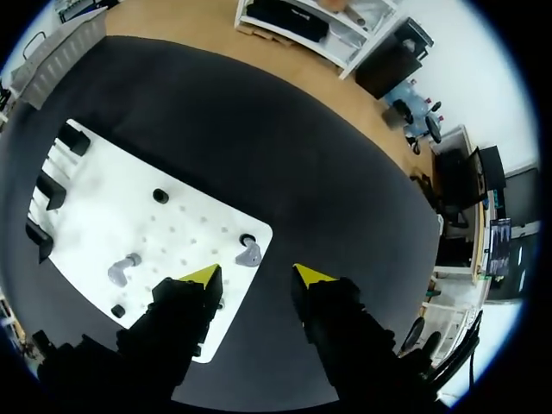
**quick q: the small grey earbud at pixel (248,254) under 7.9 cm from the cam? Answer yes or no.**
No

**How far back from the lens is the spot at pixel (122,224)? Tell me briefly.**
About 12.5 cm.

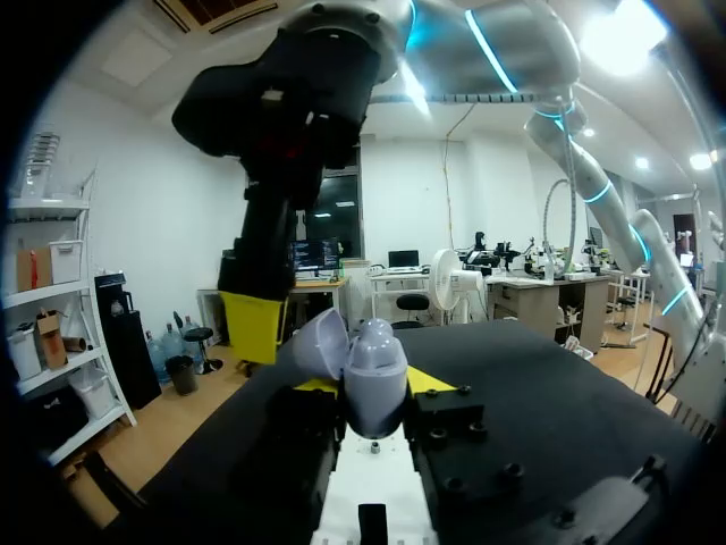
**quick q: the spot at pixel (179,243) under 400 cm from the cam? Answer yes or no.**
Yes

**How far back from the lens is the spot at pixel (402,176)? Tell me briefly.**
About 274.4 cm.

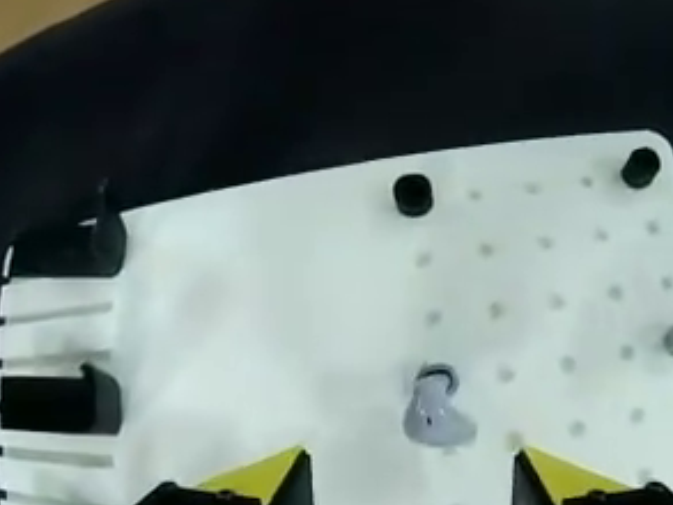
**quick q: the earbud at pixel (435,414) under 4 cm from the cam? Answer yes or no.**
No

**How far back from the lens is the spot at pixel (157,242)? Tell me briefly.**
About 18.2 cm.

